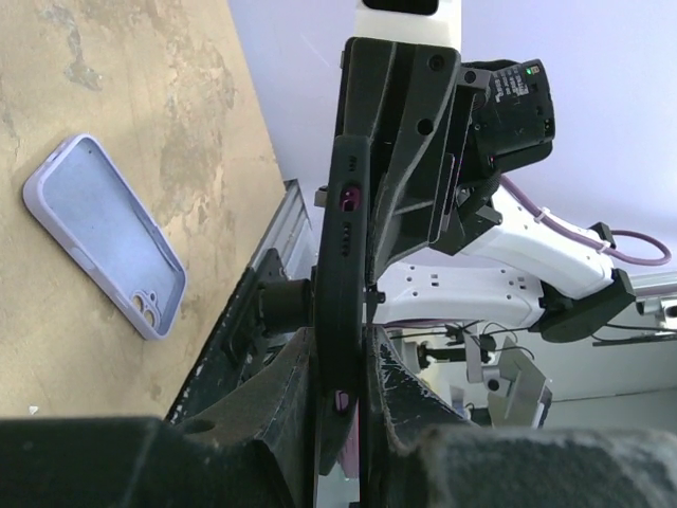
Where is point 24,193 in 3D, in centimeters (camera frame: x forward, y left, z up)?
(27.1, 17.9, 3.5)

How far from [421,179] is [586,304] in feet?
1.092

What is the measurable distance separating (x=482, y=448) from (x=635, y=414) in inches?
154.92

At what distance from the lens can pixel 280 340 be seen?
0.585m

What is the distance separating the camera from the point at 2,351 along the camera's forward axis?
0.815ft

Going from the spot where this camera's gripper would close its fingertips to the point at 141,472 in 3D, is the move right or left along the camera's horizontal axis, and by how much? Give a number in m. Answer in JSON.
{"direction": "left", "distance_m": 0.020}

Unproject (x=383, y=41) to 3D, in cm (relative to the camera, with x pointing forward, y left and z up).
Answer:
(21.8, -2.2, 10.2)

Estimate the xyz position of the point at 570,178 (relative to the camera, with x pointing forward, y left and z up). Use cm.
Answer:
(71.3, -37.8, 12.3)

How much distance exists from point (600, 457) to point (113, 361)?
1.140 feet

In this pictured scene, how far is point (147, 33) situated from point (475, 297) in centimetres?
41.6

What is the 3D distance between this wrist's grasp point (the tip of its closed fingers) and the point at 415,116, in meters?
0.116

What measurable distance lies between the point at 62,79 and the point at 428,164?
25.6 cm

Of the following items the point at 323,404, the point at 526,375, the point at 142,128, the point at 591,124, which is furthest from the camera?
the point at 526,375

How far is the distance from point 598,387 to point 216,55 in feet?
11.728

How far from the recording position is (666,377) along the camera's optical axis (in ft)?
10.187

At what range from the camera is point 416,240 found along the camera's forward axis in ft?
0.798

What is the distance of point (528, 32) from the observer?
61.1 cm

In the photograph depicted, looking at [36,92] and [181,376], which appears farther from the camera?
[181,376]

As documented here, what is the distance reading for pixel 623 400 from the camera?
3.218 m

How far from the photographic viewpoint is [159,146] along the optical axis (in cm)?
41.6

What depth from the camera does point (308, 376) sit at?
113mm

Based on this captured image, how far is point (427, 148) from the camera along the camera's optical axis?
0.232 metres

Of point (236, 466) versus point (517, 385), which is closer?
point (236, 466)

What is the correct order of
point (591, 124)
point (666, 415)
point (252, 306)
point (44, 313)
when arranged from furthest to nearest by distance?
1. point (666, 415)
2. point (591, 124)
3. point (252, 306)
4. point (44, 313)

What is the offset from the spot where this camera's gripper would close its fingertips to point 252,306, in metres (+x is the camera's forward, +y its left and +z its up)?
(0.385, 0.101, -0.034)

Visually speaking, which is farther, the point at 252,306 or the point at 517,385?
the point at 517,385

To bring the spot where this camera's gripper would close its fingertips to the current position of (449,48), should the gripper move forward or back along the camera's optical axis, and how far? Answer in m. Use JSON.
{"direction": "forward", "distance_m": 0.063}
